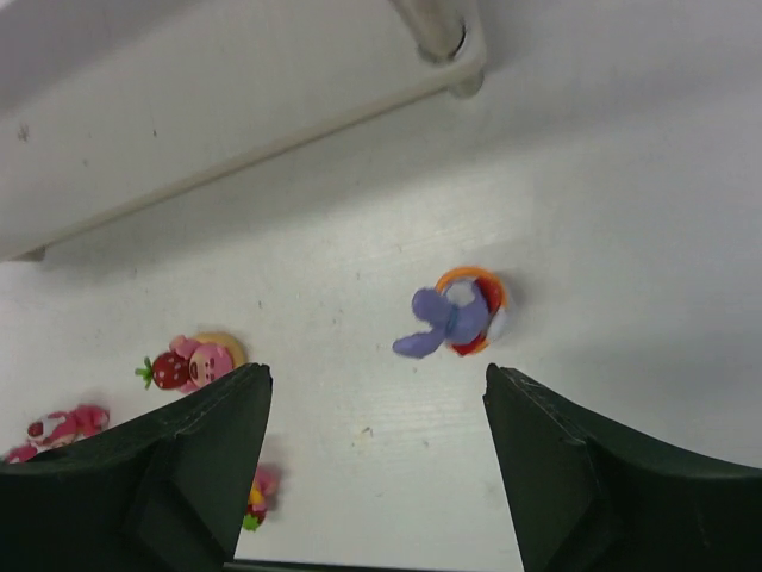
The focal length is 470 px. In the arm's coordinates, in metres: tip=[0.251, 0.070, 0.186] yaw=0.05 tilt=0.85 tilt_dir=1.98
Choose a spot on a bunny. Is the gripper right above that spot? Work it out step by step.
Bunny: pixel (456, 312)
Spot straight below the gripper: (438, 307)
Error right in the image ≈ 0.005 m
Error up in the image ≈ -0.004 m
Image right, in the arm's axes = (cos(yaw), sin(yaw)) = (cos(0.05), sin(0.05)) = (0.999, 0.050)
Image up, in the arm's axes = (-sin(yaw), cos(yaw)) = (-0.050, 0.999)
Move = error right × image right + error up × image up = 0.005 × (0.999, 0.050) + (-0.004) × (-0.050, 0.999) = (0.005, -0.004) m
New position = tip + move = (0.251, 0.070) + (0.005, -0.004) = (0.256, 0.066) m
Distance to move = √(0.005² + (-0.004)²) = 0.006 m
Lined up (within 0.02 m)? 0.006 < 0.02, so yes
